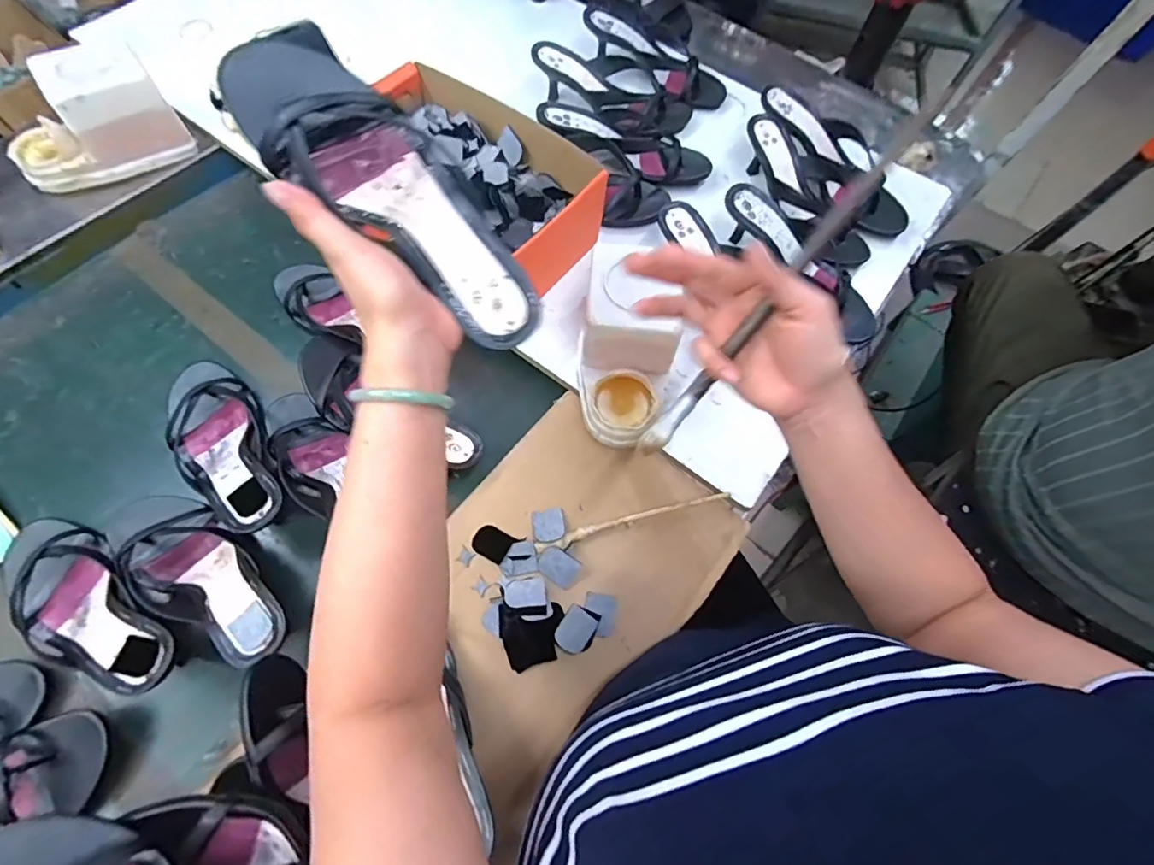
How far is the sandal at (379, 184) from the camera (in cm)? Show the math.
Endpoints: (238, 45), (531, 332)
Real size ≈ 27.0 cm
Size in pixels = sqrt((531 - 238)^2 + (332 - 45)^2) = 410 px
Focal length ≈ 510 px
Distance from the camera = focal length * real size / size in pixels = 510 * 27.0 / 410 = 33.6 cm
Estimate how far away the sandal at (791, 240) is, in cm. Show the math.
Endpoints: (726, 193), (848, 286)
Real size ≈ 19.0 cm
Size in pixels = sqrt((848 - 726)^2 + (286 - 193)^2) = 153 px
Distance from the camera = focal length * real size / size in pixels = 510 * 19.0 / 153 = 63.3 cm
